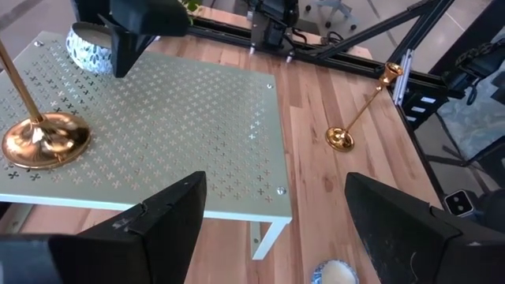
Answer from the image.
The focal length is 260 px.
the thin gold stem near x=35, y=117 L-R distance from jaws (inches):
left by 7.8
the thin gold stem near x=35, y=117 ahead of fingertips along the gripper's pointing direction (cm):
11.5
